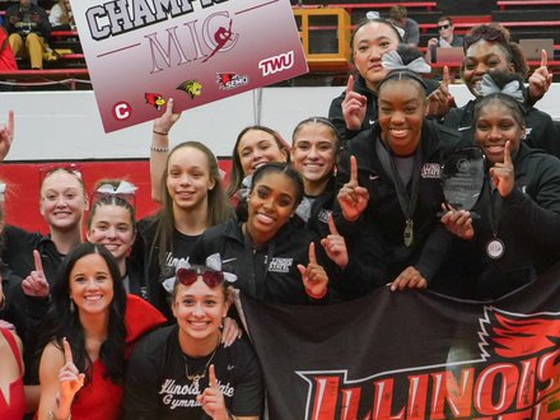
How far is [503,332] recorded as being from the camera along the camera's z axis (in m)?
5.08

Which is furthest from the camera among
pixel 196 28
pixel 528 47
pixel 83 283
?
pixel 528 47

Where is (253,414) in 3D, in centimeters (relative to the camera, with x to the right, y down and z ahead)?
(-10, 78, 507)

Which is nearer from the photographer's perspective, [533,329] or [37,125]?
[533,329]

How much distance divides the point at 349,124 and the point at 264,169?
607 mm

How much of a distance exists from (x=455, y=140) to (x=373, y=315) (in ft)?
2.69

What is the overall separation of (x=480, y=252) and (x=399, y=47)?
4.34 feet

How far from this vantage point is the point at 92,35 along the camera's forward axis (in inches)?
287

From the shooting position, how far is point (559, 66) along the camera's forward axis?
15.0 metres

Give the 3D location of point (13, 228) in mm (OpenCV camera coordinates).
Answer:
(-1186, 90, 6214)

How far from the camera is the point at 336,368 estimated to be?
17.0 feet

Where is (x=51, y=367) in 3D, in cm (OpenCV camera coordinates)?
(-83, 58, 502)

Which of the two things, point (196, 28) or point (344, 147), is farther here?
point (196, 28)

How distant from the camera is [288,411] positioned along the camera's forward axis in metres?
5.18

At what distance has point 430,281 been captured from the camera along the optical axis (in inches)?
214

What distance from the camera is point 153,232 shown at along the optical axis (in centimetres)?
586

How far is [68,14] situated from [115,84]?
1152cm

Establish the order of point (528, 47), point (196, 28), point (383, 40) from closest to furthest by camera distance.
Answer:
point (383, 40)
point (196, 28)
point (528, 47)

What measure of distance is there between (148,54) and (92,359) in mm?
2551

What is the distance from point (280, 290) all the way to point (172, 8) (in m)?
2.41

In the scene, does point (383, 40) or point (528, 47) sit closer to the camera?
point (383, 40)

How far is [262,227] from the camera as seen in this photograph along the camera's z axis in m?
5.39

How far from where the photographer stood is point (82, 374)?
501cm
